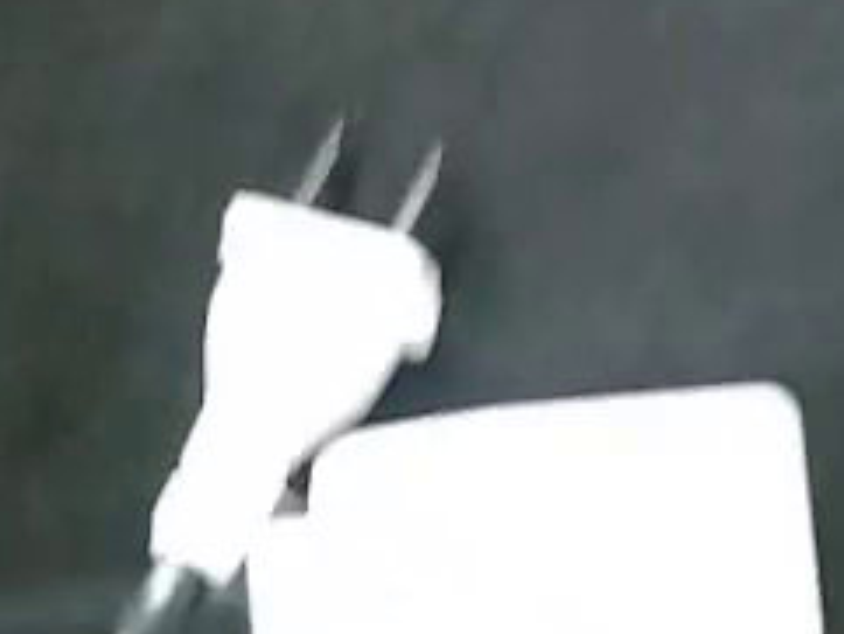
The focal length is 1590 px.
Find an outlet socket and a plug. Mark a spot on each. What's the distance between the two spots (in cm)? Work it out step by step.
Outlet socket: pixel (544, 586), depth ≈ 16.4 cm
Plug: pixel (299, 341), depth ≈ 16.8 cm
Offset across the image ≈ 3.6 cm
Depth offset = 16.8 - 16.4 = 0.4 cm
Straight-line distance = sqrt(offset across the image^2 + depth offset^2) = sqrt(3.6^2 + 0.4^2) = 3.6 cm
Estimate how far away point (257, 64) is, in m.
0.180
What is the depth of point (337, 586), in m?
0.166
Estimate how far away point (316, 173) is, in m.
0.178
